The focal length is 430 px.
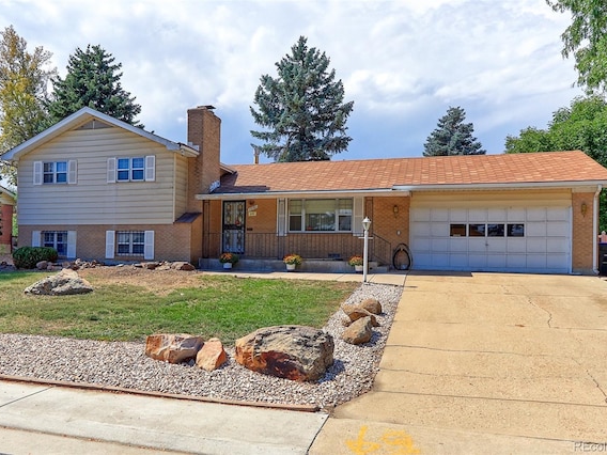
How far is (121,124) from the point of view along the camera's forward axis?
15940 mm

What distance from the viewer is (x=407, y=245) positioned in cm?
1472

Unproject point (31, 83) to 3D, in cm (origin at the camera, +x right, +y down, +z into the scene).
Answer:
(-1893, -1000, 2959)

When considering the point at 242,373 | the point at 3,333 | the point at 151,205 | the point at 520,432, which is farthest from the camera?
the point at 151,205

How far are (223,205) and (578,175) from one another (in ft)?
40.0

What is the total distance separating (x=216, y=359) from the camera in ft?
16.3

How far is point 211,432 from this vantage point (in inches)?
141

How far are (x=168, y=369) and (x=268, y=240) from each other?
1115cm

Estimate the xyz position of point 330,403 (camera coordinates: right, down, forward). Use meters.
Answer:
(0.27, 1.74, 4.22)

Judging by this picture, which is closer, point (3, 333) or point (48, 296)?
point (3, 333)

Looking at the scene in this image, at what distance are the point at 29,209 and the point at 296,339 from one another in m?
16.7

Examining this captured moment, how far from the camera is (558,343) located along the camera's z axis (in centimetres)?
611

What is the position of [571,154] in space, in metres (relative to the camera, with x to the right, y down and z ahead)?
(9.91, -2.71, 15.89)

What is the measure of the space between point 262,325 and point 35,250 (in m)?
12.8

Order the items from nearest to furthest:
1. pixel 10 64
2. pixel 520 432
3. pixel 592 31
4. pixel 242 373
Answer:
pixel 520 432 → pixel 242 373 → pixel 592 31 → pixel 10 64

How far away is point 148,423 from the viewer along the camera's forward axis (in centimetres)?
373

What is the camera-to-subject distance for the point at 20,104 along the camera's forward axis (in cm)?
2828

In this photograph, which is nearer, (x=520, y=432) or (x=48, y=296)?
(x=520, y=432)

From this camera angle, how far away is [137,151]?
16.2 m

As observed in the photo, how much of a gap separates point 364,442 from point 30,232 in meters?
18.2

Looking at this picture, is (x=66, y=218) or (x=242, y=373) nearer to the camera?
(x=242, y=373)

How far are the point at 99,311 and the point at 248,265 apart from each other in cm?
777

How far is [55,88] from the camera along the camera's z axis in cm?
2977
